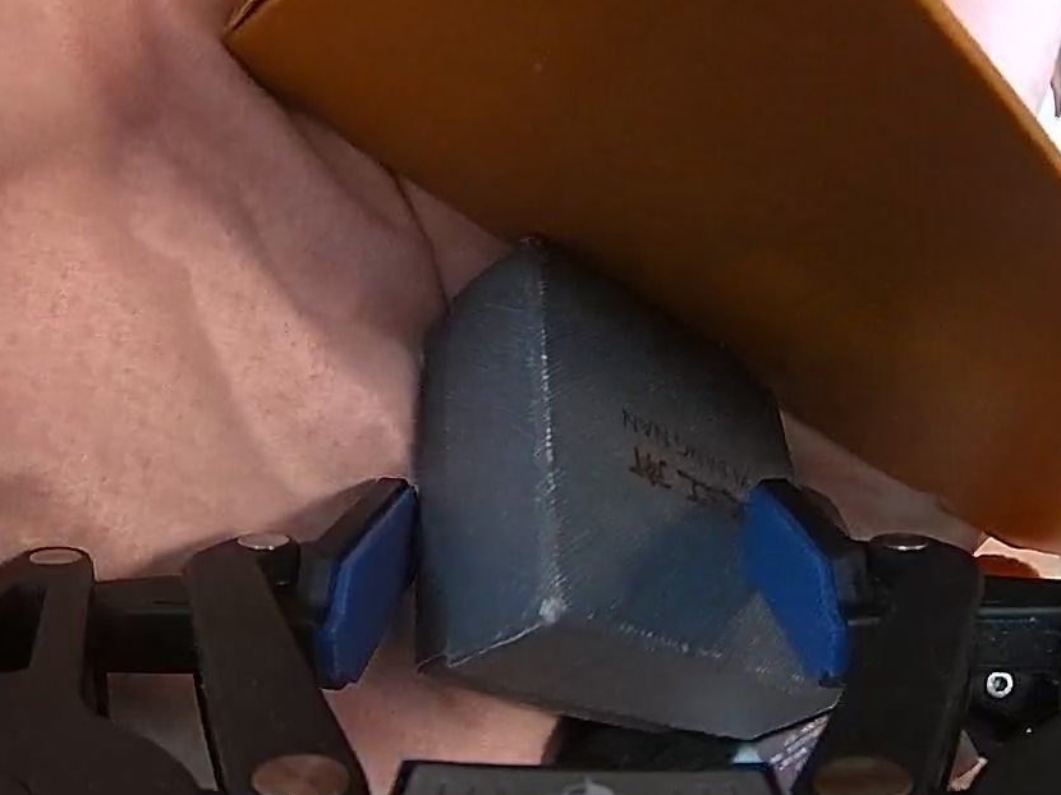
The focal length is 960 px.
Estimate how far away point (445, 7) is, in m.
0.10
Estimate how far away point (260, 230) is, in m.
0.14
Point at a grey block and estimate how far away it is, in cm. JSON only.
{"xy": [592, 445], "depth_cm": 13.4}
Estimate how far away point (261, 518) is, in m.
0.13
